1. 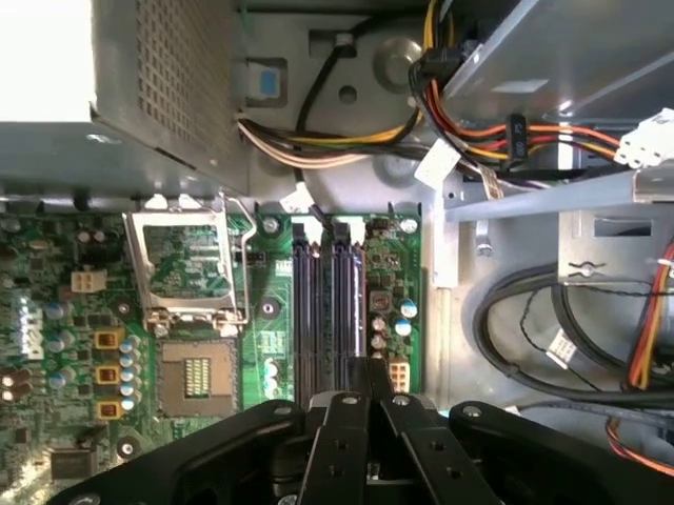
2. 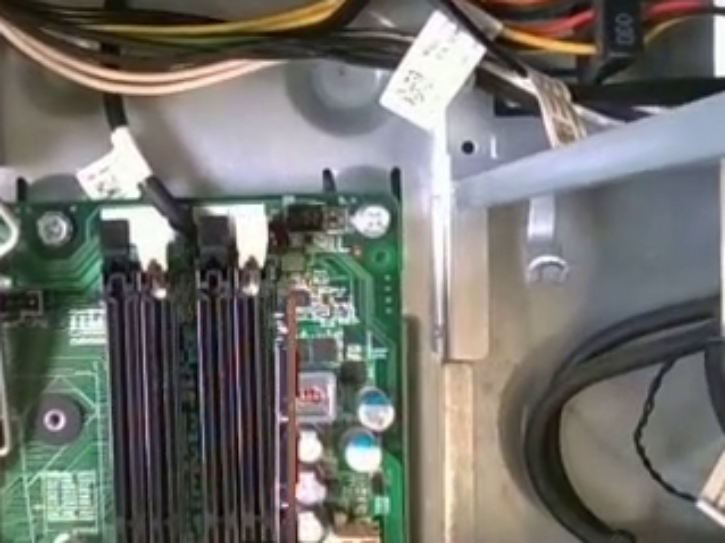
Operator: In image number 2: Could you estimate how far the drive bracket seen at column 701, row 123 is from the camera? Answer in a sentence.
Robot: Looking through the camera, the drive bracket seen at column 701, row 123 is about 11.1 cm away.
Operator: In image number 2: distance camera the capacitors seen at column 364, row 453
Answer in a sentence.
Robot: The range from the camera to the capacitors seen at column 364, row 453 is 20.1 cm.
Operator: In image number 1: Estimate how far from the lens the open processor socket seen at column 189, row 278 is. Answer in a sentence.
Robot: The range from the camera to the open processor socket seen at column 189, row 278 is 21.6 cm.
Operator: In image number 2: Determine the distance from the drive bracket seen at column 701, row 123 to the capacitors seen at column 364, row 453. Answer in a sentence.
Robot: The real-world distance between the drive bracket seen at column 701, row 123 and the capacitors seen at column 364, row 453 is approximately 11.3 cm.
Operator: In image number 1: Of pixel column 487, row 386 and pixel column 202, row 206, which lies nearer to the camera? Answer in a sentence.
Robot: In the depth comparison of pixel column 487, row 386 and pixel column 202, row 206, the closer one is pixel column 202, row 206.
